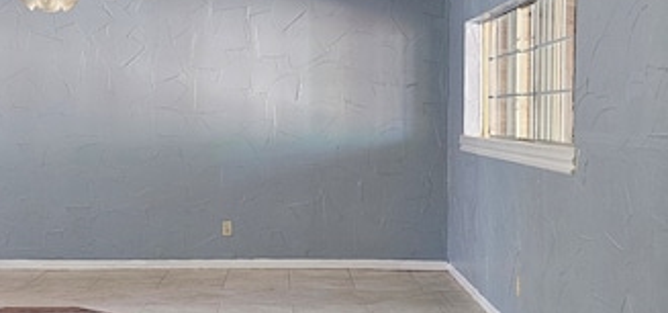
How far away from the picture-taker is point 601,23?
146 inches

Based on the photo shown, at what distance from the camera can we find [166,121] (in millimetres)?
7187

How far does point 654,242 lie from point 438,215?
4194mm

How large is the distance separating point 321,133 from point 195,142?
98 cm

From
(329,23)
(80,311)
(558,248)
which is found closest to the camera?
(558,248)

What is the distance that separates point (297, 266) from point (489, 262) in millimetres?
1934

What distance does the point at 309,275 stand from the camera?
23.0 feet

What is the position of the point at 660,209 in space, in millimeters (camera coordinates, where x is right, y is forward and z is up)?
(1071, 3117, -174)

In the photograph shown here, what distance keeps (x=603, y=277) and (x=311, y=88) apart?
387cm

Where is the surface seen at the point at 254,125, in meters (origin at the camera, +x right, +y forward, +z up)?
(-0.62, 7.24, 0.24)

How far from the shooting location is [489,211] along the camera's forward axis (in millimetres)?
5799

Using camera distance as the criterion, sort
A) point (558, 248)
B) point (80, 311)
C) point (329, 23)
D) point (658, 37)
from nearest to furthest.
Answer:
point (658, 37) → point (558, 248) → point (80, 311) → point (329, 23)

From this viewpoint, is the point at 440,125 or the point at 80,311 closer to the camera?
the point at 80,311

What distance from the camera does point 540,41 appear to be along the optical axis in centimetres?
505

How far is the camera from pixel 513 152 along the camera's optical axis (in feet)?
16.5

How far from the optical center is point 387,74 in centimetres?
729

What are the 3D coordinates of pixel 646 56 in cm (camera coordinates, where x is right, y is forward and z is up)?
(106, 322, 34)

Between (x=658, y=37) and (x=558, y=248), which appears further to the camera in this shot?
(x=558, y=248)

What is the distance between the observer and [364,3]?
7.23m

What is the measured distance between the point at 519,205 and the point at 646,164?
1817 millimetres

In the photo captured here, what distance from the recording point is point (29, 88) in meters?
7.09

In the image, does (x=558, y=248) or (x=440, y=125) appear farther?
(x=440, y=125)

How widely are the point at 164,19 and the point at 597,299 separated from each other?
4363 millimetres
